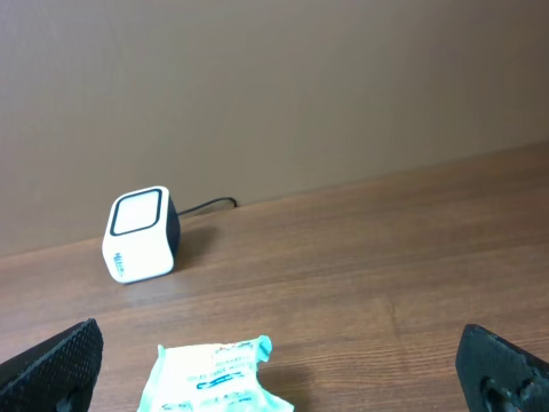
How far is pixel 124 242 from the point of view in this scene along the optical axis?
487 millimetres

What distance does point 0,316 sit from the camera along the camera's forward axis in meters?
0.511

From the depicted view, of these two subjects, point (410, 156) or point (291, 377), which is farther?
point (410, 156)

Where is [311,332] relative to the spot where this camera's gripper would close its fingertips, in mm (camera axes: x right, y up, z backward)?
(34, -84, -252)

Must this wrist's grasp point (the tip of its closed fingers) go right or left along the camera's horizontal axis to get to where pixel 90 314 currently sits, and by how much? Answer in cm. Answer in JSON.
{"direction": "left", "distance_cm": 22.9}

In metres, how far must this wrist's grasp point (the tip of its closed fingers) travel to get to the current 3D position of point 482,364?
0.048

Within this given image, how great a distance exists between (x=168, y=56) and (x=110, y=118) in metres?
0.137

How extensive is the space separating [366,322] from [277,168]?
0.329m

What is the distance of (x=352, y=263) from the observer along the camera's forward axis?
0.425m

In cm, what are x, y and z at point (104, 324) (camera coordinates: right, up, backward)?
(-20.0, -14.0, -43.8)

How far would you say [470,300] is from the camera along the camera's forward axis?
1.093 ft

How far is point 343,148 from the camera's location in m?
0.594

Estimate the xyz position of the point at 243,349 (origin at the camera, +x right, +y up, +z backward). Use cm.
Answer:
(-2.4, -11.0, -28.4)

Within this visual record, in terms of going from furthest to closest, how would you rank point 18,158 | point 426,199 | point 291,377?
point 18,158
point 426,199
point 291,377

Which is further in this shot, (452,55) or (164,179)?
(164,179)

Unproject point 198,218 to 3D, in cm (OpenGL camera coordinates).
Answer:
(-13.0, -2.1, -64.1)

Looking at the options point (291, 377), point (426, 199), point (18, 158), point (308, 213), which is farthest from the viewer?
point (18, 158)

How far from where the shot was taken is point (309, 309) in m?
0.375

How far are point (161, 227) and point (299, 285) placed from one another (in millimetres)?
202

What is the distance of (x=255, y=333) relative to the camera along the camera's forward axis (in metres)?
0.363

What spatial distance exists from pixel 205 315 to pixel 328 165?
31.9 centimetres

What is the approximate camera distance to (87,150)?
0.606 meters

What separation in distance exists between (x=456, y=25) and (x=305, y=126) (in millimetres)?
252

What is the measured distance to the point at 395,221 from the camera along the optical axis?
48.3cm

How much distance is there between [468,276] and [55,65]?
613mm

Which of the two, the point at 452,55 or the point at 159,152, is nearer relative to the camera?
the point at 452,55

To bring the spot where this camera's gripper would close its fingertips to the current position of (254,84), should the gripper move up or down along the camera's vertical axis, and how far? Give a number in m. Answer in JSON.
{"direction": "up", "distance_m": 0.216}
